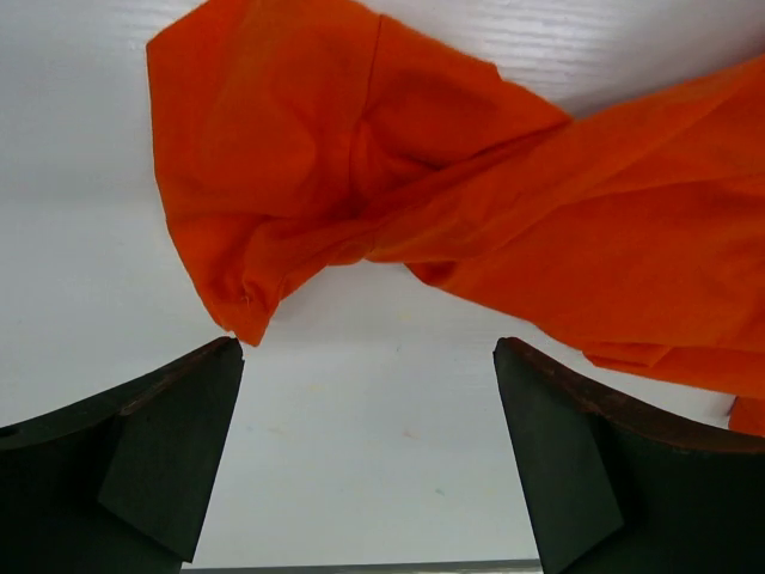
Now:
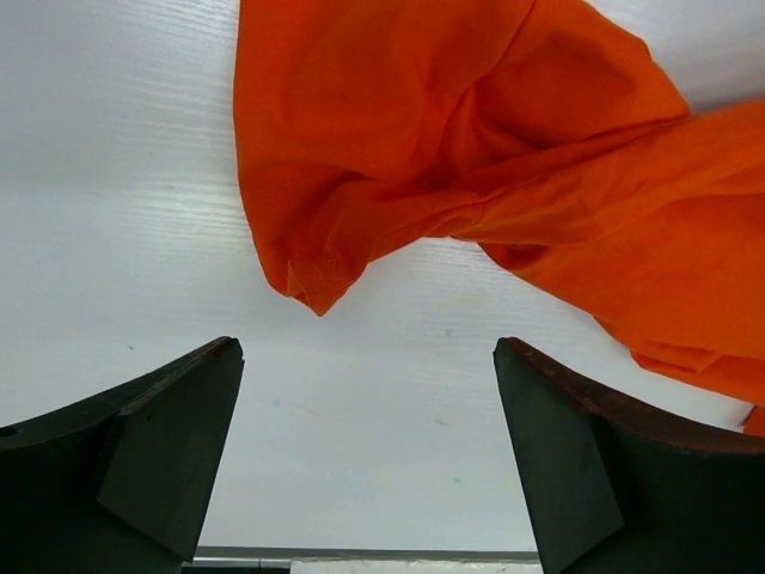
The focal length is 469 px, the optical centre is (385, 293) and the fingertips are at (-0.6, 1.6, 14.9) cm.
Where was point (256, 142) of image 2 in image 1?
[176, 197]
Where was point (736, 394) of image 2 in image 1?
[708, 385]
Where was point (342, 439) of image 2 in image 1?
[314, 457]
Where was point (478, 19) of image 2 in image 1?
[337, 69]
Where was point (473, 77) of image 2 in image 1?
[354, 116]
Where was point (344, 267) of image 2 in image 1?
[258, 303]
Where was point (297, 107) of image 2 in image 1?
[207, 163]
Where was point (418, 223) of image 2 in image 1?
[317, 255]
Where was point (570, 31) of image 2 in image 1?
[416, 65]
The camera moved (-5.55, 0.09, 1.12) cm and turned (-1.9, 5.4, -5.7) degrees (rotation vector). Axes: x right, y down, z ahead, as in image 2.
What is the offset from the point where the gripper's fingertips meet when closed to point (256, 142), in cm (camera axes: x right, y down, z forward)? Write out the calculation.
Match in image 1: (176, 197)
Lens distortion: small
Without the rotation = (176, 197) rotated by (1.9, -5.4, 5.7) degrees = (131, 152)
Shift in x = 131 - 256 = -125 px
Pixels from centre = 131 - 385 = -254 px
Depth = (focal length × move right - pixels from centre × move ahead) / shift = (469 × (-5.55) - (-254) × 1.12) / (-125) = (-2602.95 - (-284.48)) / (-125) = -2318.47 / (-125) = 18.5 cm
Right of the camera = (x - centre x) × depth / focal length = (256 - 385) × 18.5 / 469 = -5.1 cm
Down from the camera = (y - centre y) × depth / focal length = (142 - 293) × 18.5 / 469 = -6.0 cm
Offset = (right, down, depth) - fingertips = (-5.1, -6.0, 18.5) - (-0.6, 1.6, 14.9) = (-4.5, -7.6, 3.6) cm
Would closing now pinch that exact spot? no
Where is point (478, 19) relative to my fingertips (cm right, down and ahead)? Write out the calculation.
Match in image 1: (337, 69)
Lens distortion: small
Without the rotation = (337, 69) rotated by (1.9, -5.4, 5.7) degrees = (315, 41)
Shift in x = 315 - 478 = -163 px
Pixels from centre = 315 - 385 = -70 px
Depth = (focal length × move right - pixels from centre × move ahead) / shift = (469 × (-5.55) - (-70) × 1.12) / (-163) = (-2602.95 - (-78.4)) / (-163) = -2524.55 / (-163) = 15.5 cm
Right of the camera = (x - centre x) × depth / focal length = (478 - 385) × 15.5 / 469 = 3.1 cm
Down from the camera = (y - centre y) × depth / focal length = (19 - 293) × 15.5 / 469 = -9.1 cm
Offset = (right, down, depth) - fingertips = (3.1, -9.1, 15.5) - (-0.6, 1.6, 14.9) = (3.7, -10.7, 0.6) cm
Would closing now pinch that exact spot? no
